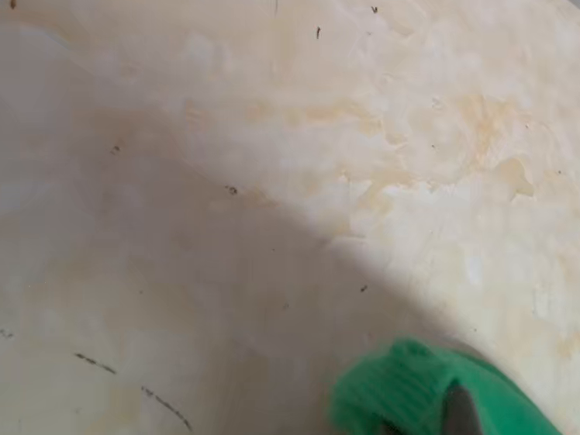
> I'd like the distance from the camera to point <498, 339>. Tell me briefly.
About 0.298 meters from the camera.
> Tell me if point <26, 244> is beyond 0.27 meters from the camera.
No.
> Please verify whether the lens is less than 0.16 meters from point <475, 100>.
No.
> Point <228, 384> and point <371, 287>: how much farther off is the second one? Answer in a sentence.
That's about 0.038 meters.
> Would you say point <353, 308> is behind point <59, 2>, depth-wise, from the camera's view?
Yes.
